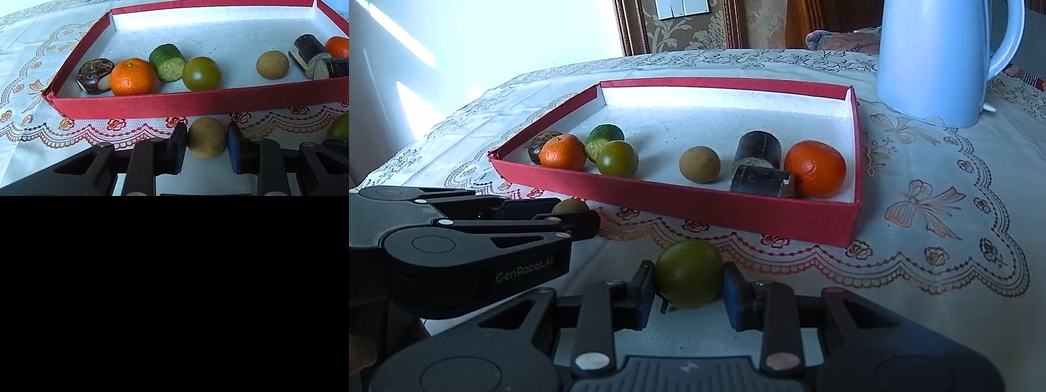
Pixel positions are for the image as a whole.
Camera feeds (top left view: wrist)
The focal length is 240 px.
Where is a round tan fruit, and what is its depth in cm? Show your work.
Position in the image: (207, 138)
Opposite edges: (207, 117), (207, 159)
Size in pixels = 159 − 117 = 42 px
Actual size ≈ 2.7 cm
Distance from the camera = focal length × actual size ÷ size in pixels = 240 × 2.7 ÷ 42 = 15.4 cm
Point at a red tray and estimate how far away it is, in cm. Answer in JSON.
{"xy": [215, 104], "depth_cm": 18.4}
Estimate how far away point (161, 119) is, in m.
0.195
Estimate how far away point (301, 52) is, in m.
0.218
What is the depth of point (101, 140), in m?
0.177
